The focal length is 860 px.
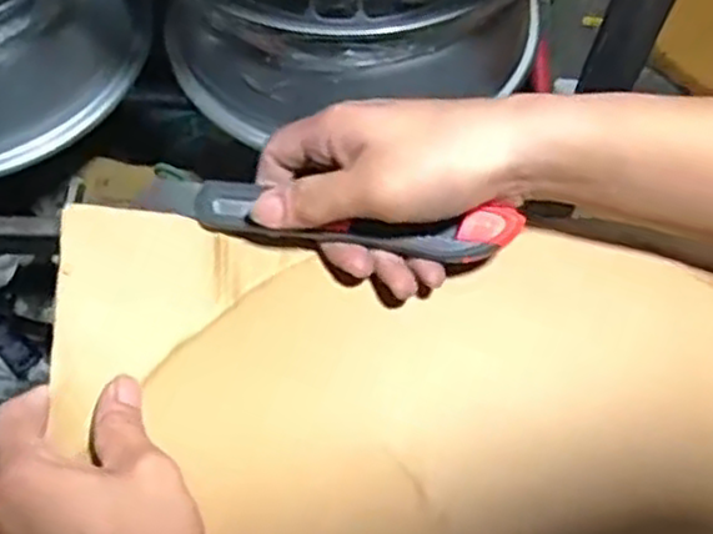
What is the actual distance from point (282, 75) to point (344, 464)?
0.576 meters

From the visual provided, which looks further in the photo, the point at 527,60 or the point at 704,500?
the point at 527,60

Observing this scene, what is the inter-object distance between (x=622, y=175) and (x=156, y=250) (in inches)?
9.07

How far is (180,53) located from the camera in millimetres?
1020

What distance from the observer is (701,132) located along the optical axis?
39.5 cm

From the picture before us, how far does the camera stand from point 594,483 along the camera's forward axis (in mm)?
410

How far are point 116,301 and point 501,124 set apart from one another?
0.665ft

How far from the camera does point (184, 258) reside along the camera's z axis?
1.442ft

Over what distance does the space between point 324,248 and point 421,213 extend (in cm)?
6.4

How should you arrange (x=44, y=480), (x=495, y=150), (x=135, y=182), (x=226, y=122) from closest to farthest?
1. (x=44, y=480)
2. (x=495, y=150)
3. (x=226, y=122)
4. (x=135, y=182)

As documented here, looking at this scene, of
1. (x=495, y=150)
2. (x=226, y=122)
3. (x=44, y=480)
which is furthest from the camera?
(x=226, y=122)

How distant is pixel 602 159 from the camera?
1.278 feet

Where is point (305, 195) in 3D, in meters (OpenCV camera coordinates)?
(-0.024, -0.034, 0.409)

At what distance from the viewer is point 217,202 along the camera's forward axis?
1.433ft

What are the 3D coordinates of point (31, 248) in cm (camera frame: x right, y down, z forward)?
(-38.0, -2.1, 101.6)

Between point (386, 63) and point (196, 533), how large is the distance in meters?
0.610

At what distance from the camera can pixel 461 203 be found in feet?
1.311

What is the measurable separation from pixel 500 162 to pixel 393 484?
15.8 centimetres

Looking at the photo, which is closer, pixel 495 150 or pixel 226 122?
pixel 495 150

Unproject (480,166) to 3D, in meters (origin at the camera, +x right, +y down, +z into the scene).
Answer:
(0.056, -0.045, 0.387)

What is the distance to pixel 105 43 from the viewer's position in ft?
3.332

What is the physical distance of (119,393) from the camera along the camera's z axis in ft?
1.320

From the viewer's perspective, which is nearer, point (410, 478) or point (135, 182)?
point (410, 478)
